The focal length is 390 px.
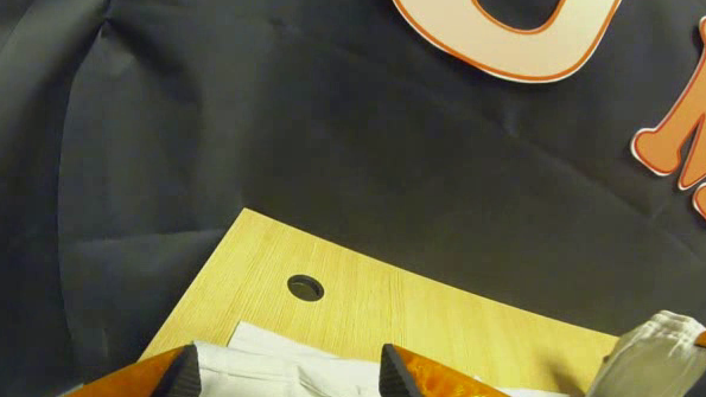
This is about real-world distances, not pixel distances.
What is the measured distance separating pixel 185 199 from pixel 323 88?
0.908 feet

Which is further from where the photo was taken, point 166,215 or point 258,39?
point 166,215

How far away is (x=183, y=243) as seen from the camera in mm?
533

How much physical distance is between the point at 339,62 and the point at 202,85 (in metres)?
0.173

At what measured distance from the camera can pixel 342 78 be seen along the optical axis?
39.4cm

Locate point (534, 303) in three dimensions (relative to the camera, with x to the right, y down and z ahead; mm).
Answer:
(302, 192, 548)

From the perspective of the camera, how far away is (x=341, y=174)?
1.534 ft

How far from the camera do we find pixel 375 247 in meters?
0.531

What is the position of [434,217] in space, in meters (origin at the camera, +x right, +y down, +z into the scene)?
(0.106, 0.028, 0.481)

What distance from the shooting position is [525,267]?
505mm

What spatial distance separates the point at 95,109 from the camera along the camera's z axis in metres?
0.405

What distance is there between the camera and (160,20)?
0.360m

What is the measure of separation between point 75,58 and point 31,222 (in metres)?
0.303

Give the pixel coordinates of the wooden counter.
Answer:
(363, 317)

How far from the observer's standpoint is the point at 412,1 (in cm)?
32.8

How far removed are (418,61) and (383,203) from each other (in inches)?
8.08

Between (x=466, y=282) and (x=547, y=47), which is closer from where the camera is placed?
(x=547, y=47)
